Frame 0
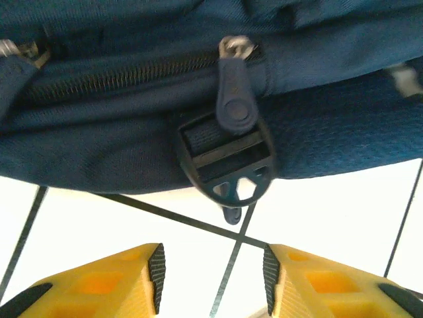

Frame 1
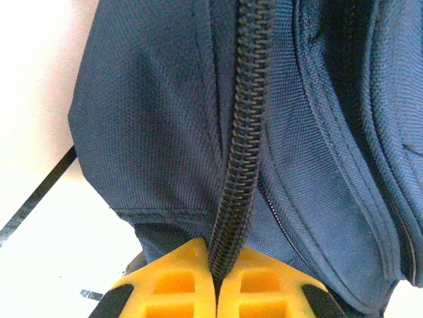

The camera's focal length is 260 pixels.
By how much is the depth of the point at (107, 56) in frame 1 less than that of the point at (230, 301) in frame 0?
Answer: 0.07 meters
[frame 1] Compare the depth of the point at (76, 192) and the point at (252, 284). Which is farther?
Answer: The point at (76, 192)
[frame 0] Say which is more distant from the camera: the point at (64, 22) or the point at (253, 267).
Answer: The point at (253, 267)
